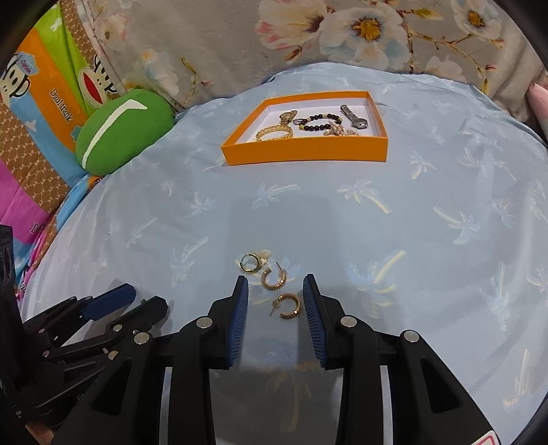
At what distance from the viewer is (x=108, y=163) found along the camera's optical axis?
456mm

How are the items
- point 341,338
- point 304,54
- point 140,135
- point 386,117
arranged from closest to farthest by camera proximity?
point 341,338 < point 386,117 < point 304,54 < point 140,135

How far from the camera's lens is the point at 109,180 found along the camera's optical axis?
1.405 feet

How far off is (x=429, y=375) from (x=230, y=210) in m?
0.206

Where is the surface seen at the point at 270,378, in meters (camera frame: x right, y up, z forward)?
(-0.003, -0.087, 0.103)

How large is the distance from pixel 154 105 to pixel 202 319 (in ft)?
2.263

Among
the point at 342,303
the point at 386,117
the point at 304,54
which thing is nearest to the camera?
the point at 342,303

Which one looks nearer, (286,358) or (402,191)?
(286,358)

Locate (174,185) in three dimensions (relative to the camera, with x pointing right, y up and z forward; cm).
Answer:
(-14.7, 6.5, 28.2)

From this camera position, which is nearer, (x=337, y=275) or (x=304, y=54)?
(x=337, y=275)

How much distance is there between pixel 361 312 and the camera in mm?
117

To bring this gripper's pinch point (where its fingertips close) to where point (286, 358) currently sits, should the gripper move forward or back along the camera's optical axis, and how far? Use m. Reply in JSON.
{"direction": "back", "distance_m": 0.020}

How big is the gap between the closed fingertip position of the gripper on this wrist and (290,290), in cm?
1.4

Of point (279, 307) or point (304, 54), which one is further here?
point (304, 54)

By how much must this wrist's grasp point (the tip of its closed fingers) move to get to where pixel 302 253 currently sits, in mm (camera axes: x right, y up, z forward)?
(19, 19, 28)

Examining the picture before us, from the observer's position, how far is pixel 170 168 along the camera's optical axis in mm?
329

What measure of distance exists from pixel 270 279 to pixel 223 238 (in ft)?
0.209

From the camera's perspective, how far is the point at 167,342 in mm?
69

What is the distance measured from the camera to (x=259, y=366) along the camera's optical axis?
0.357ft

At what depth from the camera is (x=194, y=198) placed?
244 millimetres

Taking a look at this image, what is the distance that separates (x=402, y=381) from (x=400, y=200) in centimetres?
15.8

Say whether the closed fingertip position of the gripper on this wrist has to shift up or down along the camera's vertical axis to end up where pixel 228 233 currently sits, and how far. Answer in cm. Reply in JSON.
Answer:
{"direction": "up", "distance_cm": 3.4}

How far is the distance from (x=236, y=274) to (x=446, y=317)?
155mm

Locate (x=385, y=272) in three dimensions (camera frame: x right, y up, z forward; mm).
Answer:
(75, -29, 129)

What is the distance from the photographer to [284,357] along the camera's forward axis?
0.360 feet

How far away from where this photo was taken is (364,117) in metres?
0.289

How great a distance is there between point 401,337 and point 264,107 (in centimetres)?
41.9
